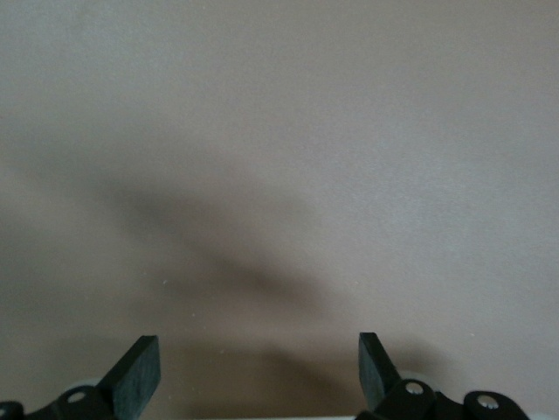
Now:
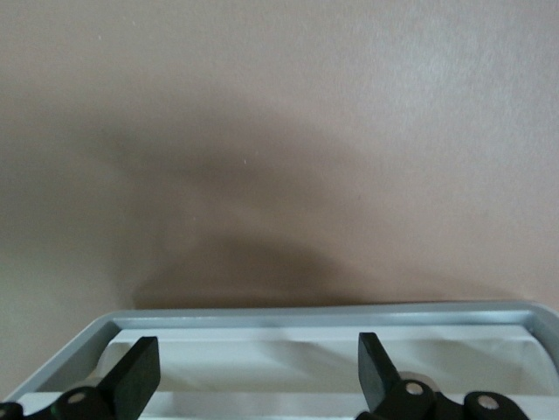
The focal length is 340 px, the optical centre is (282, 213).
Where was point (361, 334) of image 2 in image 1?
on the gripper
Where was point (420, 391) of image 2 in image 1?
on the gripper
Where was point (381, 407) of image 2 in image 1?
on the gripper
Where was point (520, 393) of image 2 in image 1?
out of view
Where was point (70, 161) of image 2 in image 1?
out of view
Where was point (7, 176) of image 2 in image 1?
out of view
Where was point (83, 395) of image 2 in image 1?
on the gripper
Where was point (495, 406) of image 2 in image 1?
on the gripper
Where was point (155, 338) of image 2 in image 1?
on the gripper
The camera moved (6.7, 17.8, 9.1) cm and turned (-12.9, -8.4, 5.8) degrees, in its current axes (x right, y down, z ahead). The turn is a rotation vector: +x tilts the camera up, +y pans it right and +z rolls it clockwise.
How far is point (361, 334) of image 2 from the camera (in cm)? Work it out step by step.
In image 1: it moves with the camera, so can't triangulate
Estimated depth: about 14.6 cm
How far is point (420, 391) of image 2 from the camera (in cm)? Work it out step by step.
In image 1: it moves with the camera, so can't triangulate
Estimated depth: about 10.1 cm
